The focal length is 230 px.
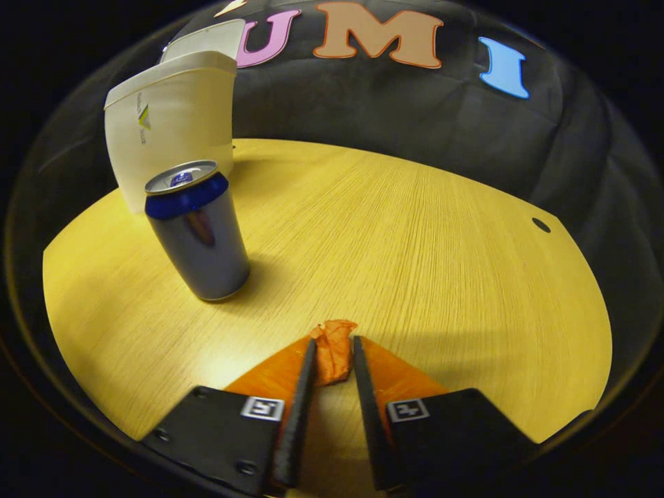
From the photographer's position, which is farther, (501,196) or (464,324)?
(501,196)

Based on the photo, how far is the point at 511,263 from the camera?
23.1 cm

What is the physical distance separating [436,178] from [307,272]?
0.380m

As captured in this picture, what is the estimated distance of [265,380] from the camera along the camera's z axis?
8.6 centimetres

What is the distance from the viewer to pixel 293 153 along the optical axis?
18.77 inches

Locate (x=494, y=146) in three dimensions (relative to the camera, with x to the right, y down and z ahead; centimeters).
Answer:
(42.8, -32.5, 43.5)

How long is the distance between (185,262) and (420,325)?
0.184 metres

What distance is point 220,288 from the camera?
160 mm

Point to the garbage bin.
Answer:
(171,117)

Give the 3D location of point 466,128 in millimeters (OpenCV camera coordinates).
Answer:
(341, -367, 436)

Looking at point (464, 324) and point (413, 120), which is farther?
point (413, 120)

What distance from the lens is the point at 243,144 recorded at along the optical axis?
56.8 centimetres

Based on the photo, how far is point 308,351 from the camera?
0.116 meters

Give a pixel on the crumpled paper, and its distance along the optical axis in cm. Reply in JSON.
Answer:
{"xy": [333, 346], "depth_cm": 12.7}

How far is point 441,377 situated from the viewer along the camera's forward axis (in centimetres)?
12.6

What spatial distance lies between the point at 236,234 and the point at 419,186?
336 mm

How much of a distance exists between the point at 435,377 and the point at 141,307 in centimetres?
26.5

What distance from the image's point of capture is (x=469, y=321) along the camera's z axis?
165 mm

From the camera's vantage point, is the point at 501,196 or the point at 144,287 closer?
the point at 144,287
